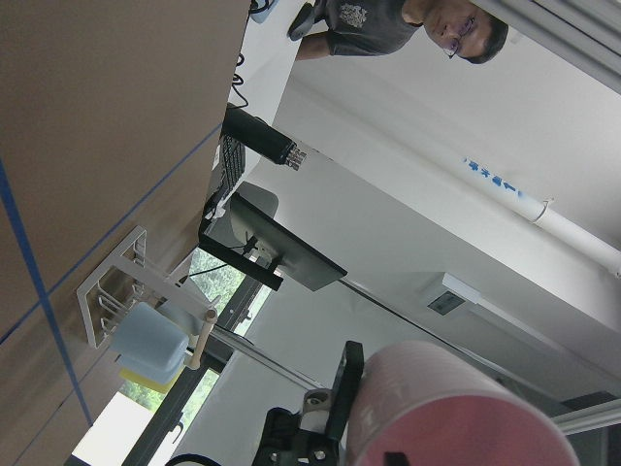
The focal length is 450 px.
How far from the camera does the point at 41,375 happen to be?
0.644 m

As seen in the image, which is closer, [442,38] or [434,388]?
[434,388]

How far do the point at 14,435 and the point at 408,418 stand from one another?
71.1 cm

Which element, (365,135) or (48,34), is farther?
(365,135)

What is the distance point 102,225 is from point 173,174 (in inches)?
6.33

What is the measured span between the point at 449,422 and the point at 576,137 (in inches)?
108.02

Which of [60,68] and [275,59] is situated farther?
[275,59]

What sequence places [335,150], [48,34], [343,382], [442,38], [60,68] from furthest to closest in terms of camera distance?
1. [335,150]
2. [442,38]
3. [60,68]
4. [48,34]
5. [343,382]

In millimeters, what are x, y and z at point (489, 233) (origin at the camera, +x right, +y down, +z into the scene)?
(984, -12, 2487)

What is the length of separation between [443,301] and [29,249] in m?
2.568

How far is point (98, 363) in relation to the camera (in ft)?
2.924

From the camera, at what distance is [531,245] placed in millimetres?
2533

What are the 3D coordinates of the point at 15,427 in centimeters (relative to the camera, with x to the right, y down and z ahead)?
(-43.8, 28.4, 66.4)

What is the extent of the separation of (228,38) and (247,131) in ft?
1.527

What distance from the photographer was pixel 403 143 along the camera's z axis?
101.64 inches

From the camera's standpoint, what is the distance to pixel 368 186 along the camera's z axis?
2.432 meters

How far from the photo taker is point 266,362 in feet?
4.476

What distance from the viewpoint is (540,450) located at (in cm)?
17.8

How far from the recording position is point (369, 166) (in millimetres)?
2466

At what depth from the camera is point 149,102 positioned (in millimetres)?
501

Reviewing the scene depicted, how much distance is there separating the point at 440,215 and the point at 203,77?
80.05 inches

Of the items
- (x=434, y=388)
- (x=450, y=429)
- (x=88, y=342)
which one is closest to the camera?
(x=434, y=388)

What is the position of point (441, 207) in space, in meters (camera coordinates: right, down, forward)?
(0.718, -0.156, 2.475)
